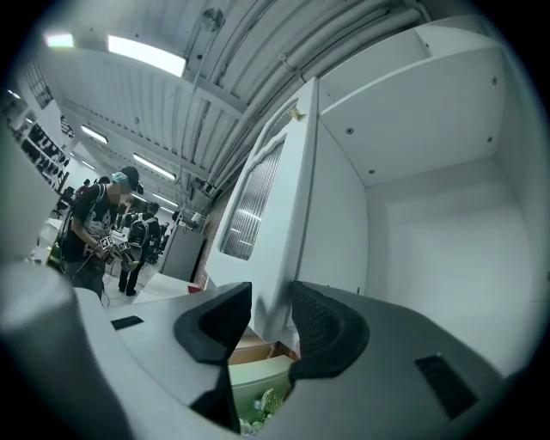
<question>How far back from the lens is pixel 222,106?</question>
<answer>Approximately 1129 millimeters.</answer>
<question>distance camera the cabinet door at 277,206</question>
<answer>Approximately 150 millimeters.</answer>
<question>Give me the depth of pixel 313,99.</question>
<answer>Approximately 226 millimeters.</answer>
<question>I'd like the distance from the camera to pixel 214,223.</question>
<answer>Approximately 2216 millimeters.</answer>
<question>Pixel 160,272 vs pixel 308,332: how much deeper into the scene is the first?</question>
<answer>Approximately 1483 millimeters.</answer>
<question>Has pixel 304,194 got more than 200 millimeters of space between it and the camera?</question>
<answer>Nope.</answer>
<question>Is pixel 257,251 more distant from the camera than 210 millimeters?</question>
<answer>Nope.</answer>
<question>distance pixel 257,251 and the cabinet door at 277,206</question>
<answer>Approximately 55 millimeters.</answer>
